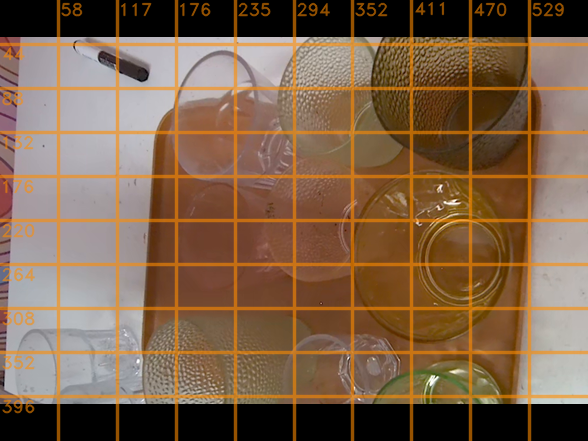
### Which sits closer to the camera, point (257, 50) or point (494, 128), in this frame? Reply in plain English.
Point (494, 128).

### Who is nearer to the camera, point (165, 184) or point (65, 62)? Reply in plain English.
Point (165, 184) is nearer the lens.

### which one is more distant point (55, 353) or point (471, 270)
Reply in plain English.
Point (55, 353) lies farther out.

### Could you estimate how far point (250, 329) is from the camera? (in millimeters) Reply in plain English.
Maybe 281 mm.

